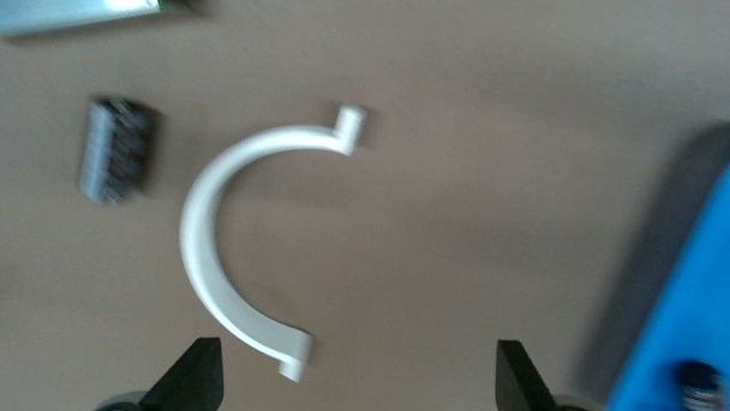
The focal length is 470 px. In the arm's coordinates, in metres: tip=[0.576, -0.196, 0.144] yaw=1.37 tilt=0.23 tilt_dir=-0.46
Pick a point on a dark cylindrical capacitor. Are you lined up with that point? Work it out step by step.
Dark cylindrical capacitor: at (121, 124)
Spot straight below the gripper: (385, 212)
Gap right in the image ≈ -0.153 m
Gap up in the image ≈ 0.065 m
Image right, in the arm's axes = (cos(yaw), sin(yaw)) = (cos(1.37), sin(1.37)) = (0.199, 0.980)
Image up, in the arm's axes = (-sin(yaw), cos(yaw)) = (-0.980, 0.199)
Move = gap right × image right + gap up × image up = -0.153 × (0.199, 0.980) + 0.065 × (-0.980, 0.199) = (-0.094, -0.137) m
Goal = tip + move = (0.576, -0.196) + (-0.094, -0.137) = (0.482, -0.333) m
Distance to move = √((-0.094)² + (-0.137)²) = 0.166 m
Lined up (within 0.02 m)? 0.166 ≥ 0.02, so no
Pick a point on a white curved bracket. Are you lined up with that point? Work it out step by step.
White curved bracket: at (283, 343)
Spot straight below the gripper: (385, 212)
Gap right in the image ≈ -0.073 m
Gap up in the image ≈ -0.093 m
Image right, in the arm's axes = (cos(yaw), sin(yaw)) = (cos(1.37), sin(1.37)) = (0.199, 0.980)
Image up, in the arm's axes = (-sin(yaw), cos(yaw)) = (-0.980, 0.199)
Move = gap right × image right + gap up × image up = -0.073 × (0.199, 0.980) + (-0.093) × (-0.980, 0.199) = (0.077, -0.090) m
Goal = tip + move = (0.576, -0.196) + (0.077, -0.090) = (0.653, -0.286) m
Distance to move = √(0.077² + (-0.090)²) = 0.118 m
Lined up (within 0.02 m)? 0.118 ≥ 0.02, so no
